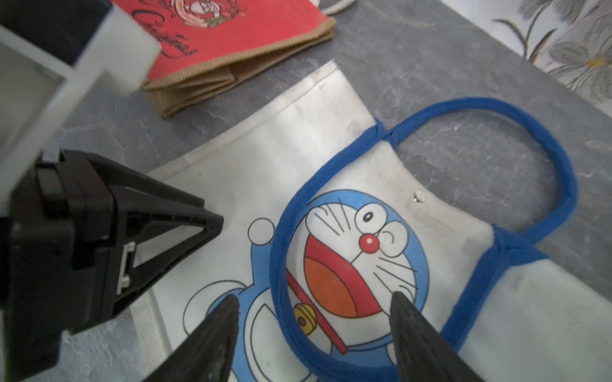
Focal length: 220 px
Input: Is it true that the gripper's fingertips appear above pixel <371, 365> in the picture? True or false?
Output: True
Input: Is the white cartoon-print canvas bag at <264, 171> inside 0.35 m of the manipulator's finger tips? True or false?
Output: True
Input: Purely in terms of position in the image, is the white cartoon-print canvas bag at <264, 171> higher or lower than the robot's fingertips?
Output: Higher
